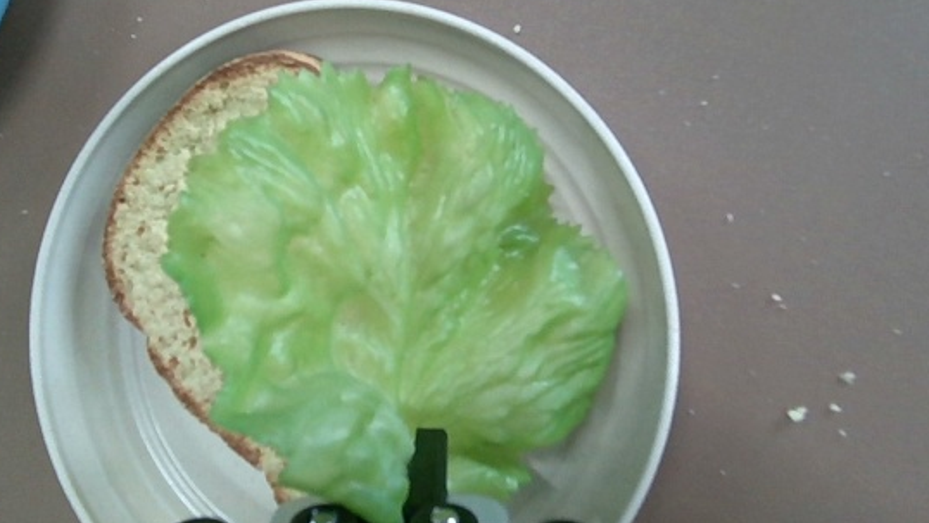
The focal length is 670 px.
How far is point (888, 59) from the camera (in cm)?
19.8
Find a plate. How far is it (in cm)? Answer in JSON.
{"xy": [142, 468], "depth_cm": 21.3}
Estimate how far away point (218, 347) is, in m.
0.13
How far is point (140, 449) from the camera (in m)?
0.21
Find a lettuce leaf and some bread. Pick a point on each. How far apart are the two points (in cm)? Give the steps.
Lettuce leaf: at (380, 273), depth ≈ 13.9 cm
Bread: at (230, 92), depth ≈ 20.5 cm
Difference across the image ≈ 7.4 cm
Depth difference = 20.5 - 13.9 = 6.6 cm
Distance = sqrt(difference across the image^2 + depth difference^2) = sqrt(7.4^2 + 6.6^2) = 9.9 cm
